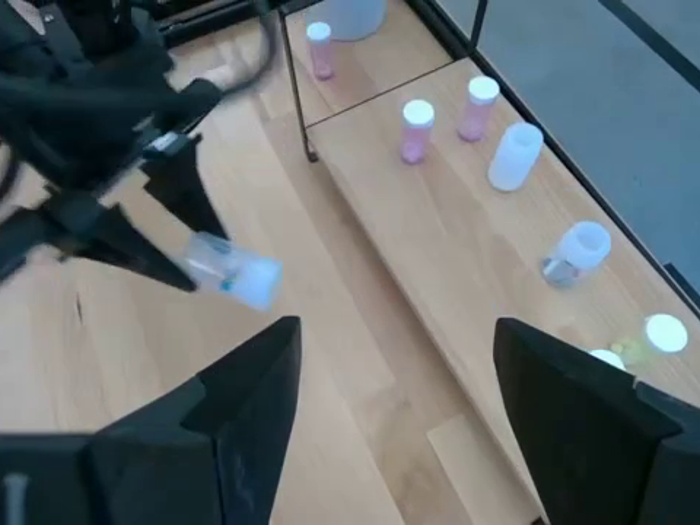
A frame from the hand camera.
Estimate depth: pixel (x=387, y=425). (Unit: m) 0.399 metres
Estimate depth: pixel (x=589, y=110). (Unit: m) 1.588 metres
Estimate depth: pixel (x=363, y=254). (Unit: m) 0.463 metres
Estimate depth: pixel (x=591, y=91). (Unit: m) 1.622 metres
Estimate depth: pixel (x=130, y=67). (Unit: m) 0.228 metres
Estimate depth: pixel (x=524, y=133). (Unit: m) 0.387 metres
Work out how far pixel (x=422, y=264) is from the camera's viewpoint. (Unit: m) 0.409 metres
